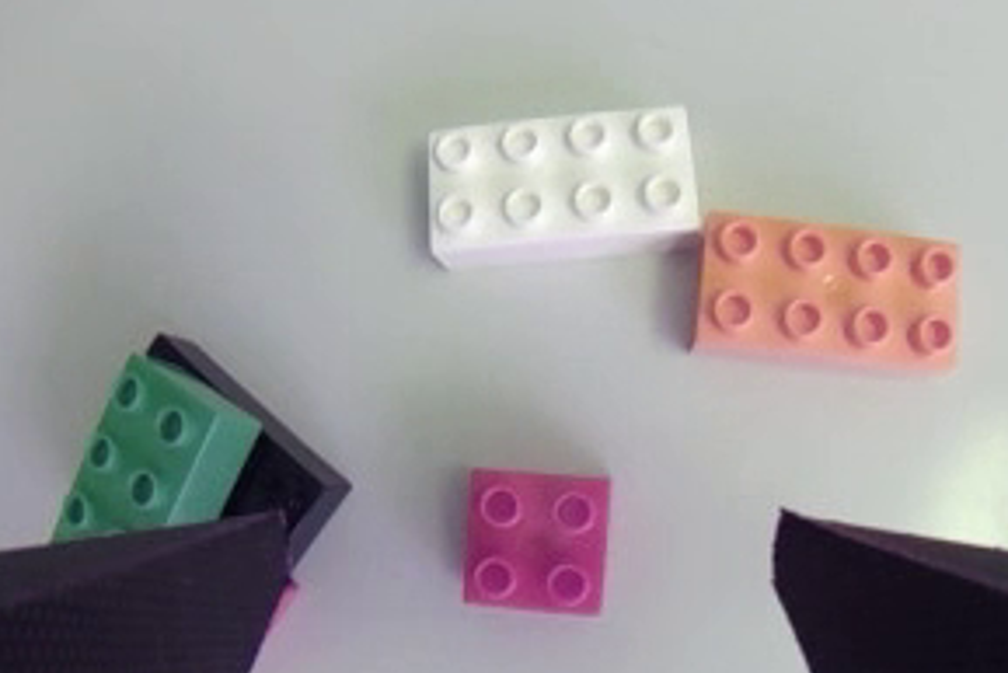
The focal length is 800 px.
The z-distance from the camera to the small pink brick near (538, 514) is 172 millimetres.
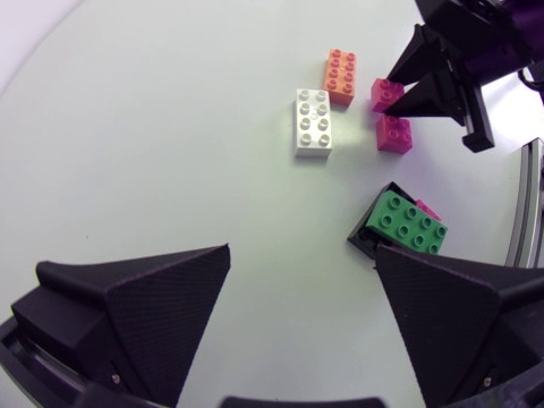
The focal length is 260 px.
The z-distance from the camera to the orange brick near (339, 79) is 246 millimetres.
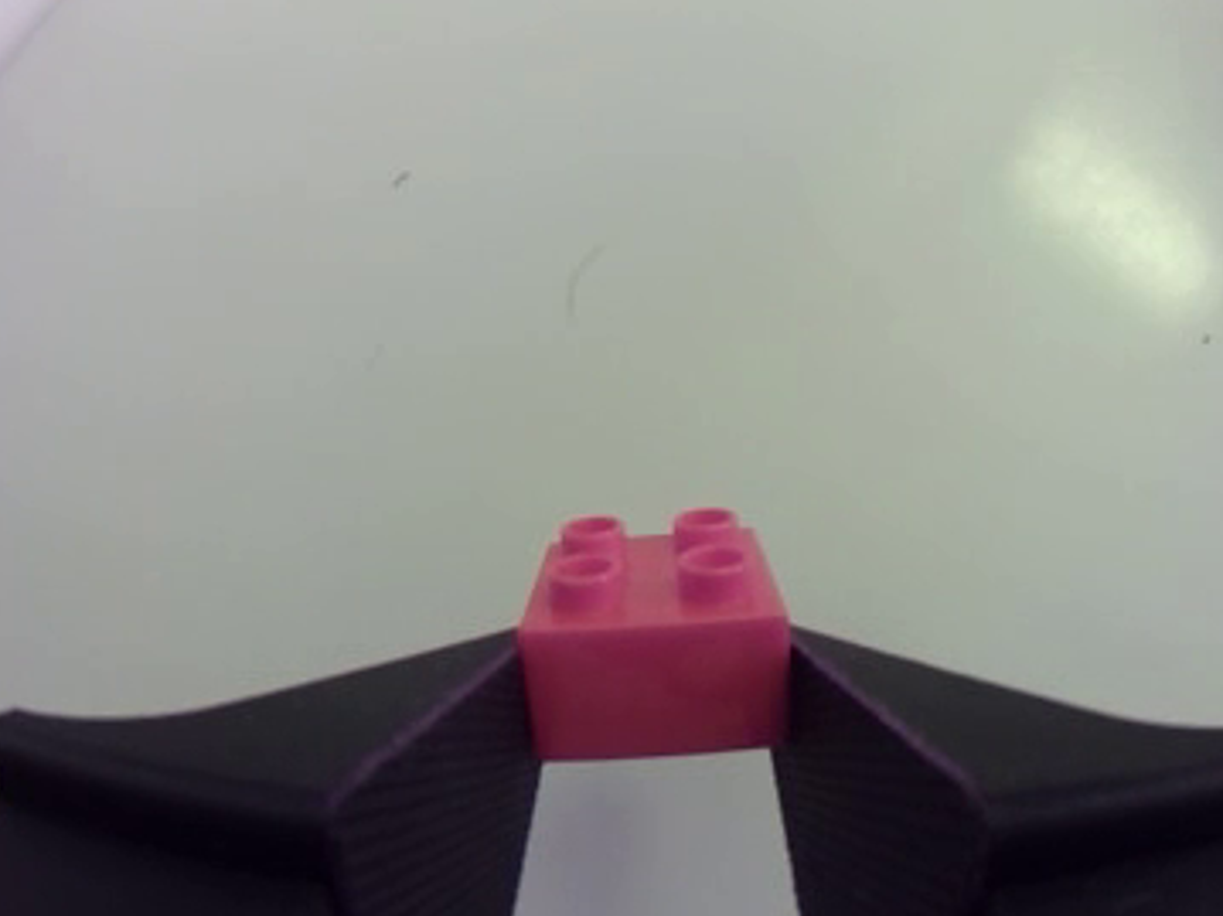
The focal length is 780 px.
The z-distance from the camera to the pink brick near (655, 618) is 93 millimetres.
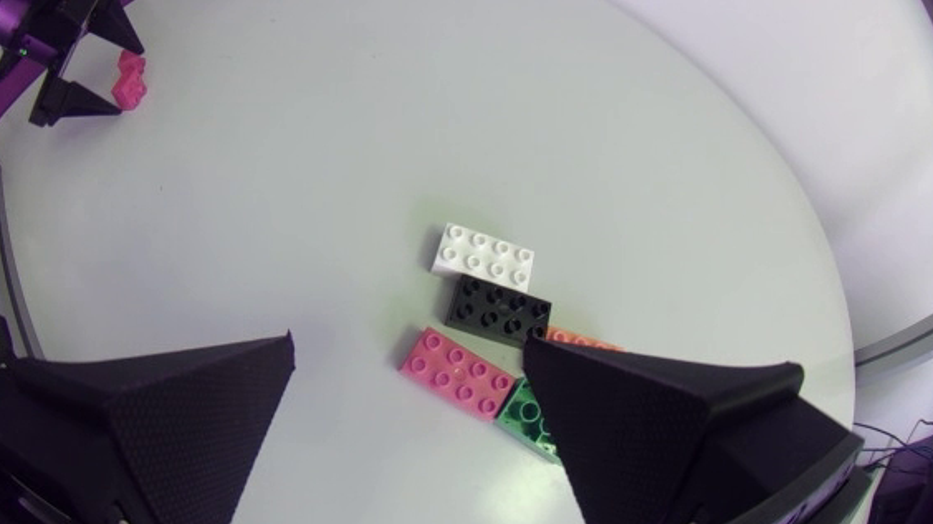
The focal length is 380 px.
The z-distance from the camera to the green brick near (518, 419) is 202 millimetres.
